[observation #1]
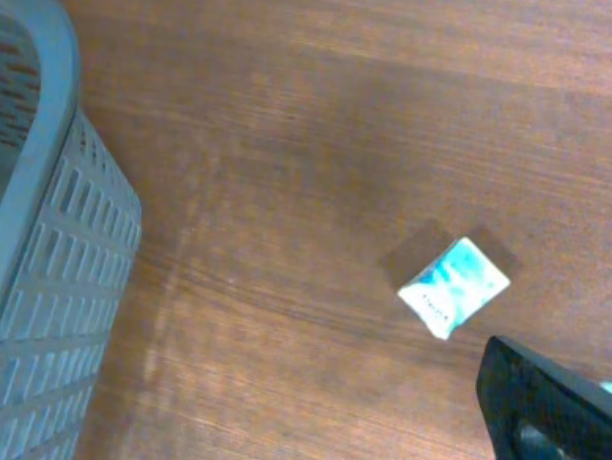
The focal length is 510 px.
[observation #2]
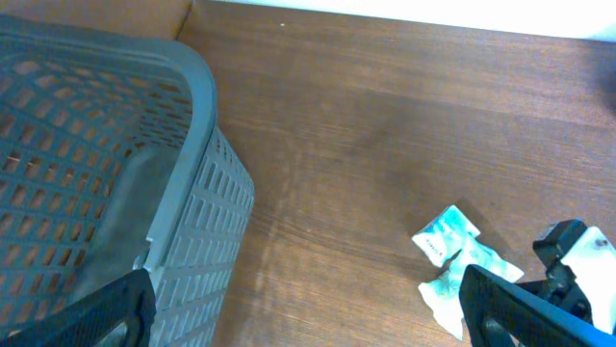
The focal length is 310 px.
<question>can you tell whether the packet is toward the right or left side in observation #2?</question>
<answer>Right.</answer>
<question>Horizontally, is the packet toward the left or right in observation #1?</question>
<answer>Right.</answer>
